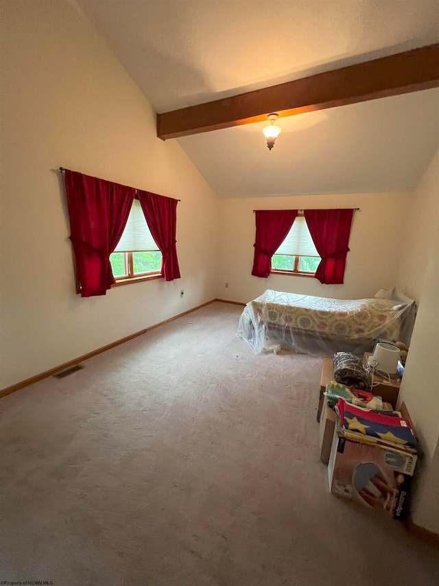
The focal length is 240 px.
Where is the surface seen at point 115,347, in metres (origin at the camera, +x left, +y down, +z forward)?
(1.33, 0.70, 3.12)

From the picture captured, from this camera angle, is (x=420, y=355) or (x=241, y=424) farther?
(x=241, y=424)

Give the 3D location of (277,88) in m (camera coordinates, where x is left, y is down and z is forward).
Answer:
(-0.60, -2.12, 2.53)

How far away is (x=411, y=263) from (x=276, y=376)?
2.61 metres

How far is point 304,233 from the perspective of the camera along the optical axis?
463 centimetres

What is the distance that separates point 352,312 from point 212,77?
306cm

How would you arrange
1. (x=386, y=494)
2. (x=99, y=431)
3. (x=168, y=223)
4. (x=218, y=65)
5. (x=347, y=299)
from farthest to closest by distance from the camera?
(x=347, y=299) → (x=168, y=223) → (x=218, y=65) → (x=99, y=431) → (x=386, y=494)

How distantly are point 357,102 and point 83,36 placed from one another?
106 inches

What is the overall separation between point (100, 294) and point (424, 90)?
3912mm

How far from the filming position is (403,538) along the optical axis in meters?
1.21

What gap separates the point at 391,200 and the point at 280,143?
209 centimetres

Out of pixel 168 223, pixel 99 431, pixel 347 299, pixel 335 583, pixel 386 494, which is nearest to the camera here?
pixel 335 583

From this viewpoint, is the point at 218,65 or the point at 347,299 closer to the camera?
the point at 218,65

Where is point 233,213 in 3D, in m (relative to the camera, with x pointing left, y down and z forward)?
(-0.30, -1.68, 5.17)

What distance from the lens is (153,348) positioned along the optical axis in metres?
3.15

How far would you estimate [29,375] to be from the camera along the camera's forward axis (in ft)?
7.57

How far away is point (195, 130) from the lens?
10.0 feet

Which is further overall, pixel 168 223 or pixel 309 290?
pixel 309 290

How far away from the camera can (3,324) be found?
2.06m

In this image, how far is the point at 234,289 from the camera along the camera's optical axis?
17.9 ft

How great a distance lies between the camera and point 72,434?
1.76 meters

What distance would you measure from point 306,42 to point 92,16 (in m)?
2.03

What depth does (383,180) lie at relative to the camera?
12.3 ft
